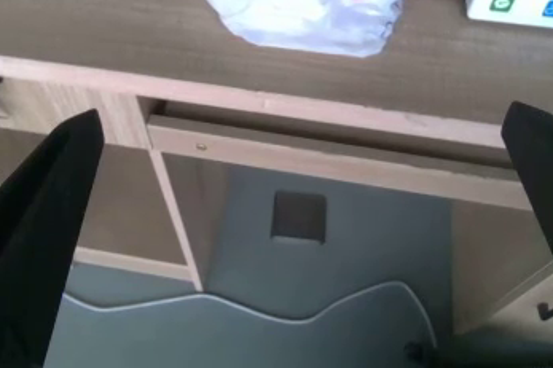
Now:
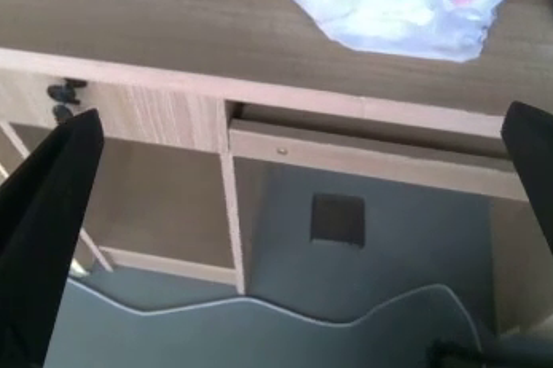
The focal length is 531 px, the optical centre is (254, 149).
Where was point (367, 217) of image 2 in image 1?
[327, 214]
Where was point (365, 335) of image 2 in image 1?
[321, 332]
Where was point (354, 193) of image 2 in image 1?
[315, 191]
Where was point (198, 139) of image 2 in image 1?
[120, 134]
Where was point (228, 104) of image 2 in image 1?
[142, 100]
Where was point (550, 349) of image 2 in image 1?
[505, 346]
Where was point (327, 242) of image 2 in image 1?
[288, 240]
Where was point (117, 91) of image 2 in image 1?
[33, 87]
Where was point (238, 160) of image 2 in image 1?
[165, 156]
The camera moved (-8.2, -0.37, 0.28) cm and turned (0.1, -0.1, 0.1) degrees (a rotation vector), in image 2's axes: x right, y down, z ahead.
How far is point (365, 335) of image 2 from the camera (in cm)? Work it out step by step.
Match in image 1: (321, 332)
Lens distortion: small
Without the rotation = (321, 332) rotated by (-0.1, 0.1, -0.1) degrees = (322, 333)
Parallax in x = 322 − 365 = -43 px
Pixels from centre = 322 − 254 = 68 px
Depth = (focal length × move right − pixels from centre × move ahead) / parallax = (531 × (-8.2) − 68 × 0.28) / (-43) = (-4354.2 − 19.04) / (-43) = -4373.24 / (-43) = 101.7 cm
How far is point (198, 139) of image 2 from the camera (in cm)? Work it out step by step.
Match in image 1: (120, 134)
Lens distortion: small
Without the rotation = (120, 134) rotated by (-0.1, 0.1, -0.1) degrees = (121, 135)
Parallax in x = 121 − 198 = -77 px
Pixels from centre = 121 − 254 = -133 px
Depth = (focal length × move right − pixels from centre × move ahead) / parallax = (531 × (-8.2) − (-133) × 0.28) / (-77) = (-4354.2 − (-37.24)) / (-77) = -4316.96 / (-77) = 56.1 cm
